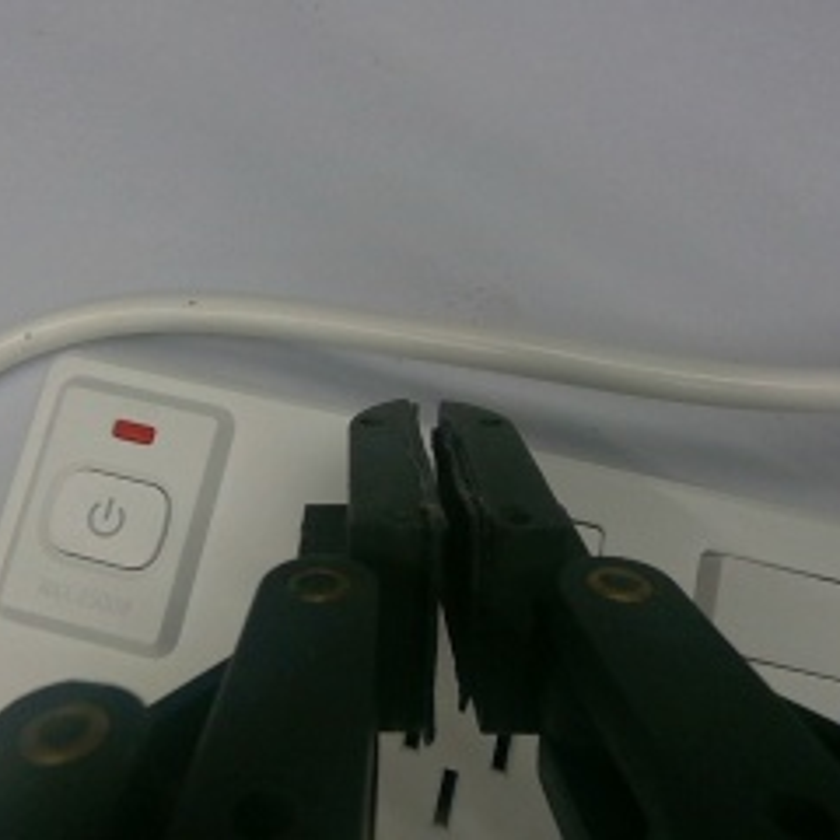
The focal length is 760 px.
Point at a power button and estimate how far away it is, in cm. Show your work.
Position in the image: (110, 509)
Opposite edges: (50, 506), (166, 531)
Apparent size = √((166 − 50)² + (531 − 506)²) = 119 px
Actual size ≈ 1.9 cm
Depth = focal length × actual size ÷ apparent size = 760 × 1.9 ÷ 119 = 12.1 cm
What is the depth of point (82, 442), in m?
0.118
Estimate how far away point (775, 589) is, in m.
0.106
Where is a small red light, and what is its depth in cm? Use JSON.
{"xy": [134, 432], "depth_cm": 11.7}
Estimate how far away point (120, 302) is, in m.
0.142
